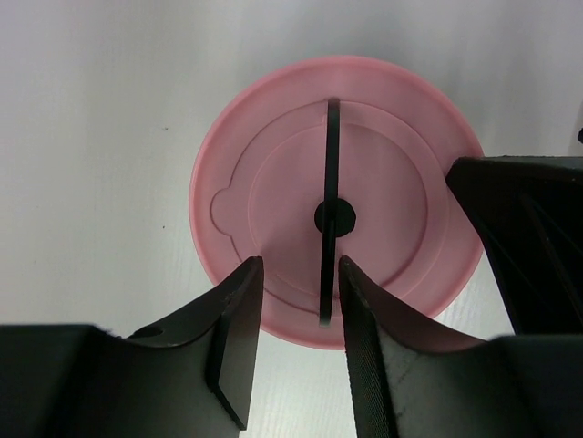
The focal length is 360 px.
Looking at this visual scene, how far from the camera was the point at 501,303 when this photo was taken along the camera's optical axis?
22.5 cm

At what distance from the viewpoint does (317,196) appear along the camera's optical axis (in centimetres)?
14.4

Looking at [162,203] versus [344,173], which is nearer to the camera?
[344,173]

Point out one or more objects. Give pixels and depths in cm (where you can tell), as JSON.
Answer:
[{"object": "lid", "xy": [273, 182], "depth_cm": 14.5}, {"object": "black handle", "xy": [332, 155]}]

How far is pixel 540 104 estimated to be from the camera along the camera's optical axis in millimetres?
197

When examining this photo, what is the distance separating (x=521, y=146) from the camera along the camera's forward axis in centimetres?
20.3

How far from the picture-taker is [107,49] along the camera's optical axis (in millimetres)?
204

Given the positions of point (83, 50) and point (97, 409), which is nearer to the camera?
point (97, 409)

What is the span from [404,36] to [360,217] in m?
0.12

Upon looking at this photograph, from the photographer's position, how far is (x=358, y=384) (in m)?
0.10

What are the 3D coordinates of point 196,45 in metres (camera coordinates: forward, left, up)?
(0.200, 0.057, 0.099)

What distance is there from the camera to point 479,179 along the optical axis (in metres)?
0.12

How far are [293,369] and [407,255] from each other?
141 millimetres

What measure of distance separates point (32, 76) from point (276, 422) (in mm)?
276

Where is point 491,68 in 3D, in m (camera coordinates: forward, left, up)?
(0.194, -0.108, 0.083)

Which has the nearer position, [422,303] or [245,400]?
[245,400]

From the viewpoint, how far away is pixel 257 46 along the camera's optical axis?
199 mm

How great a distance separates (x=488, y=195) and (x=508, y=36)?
129 millimetres
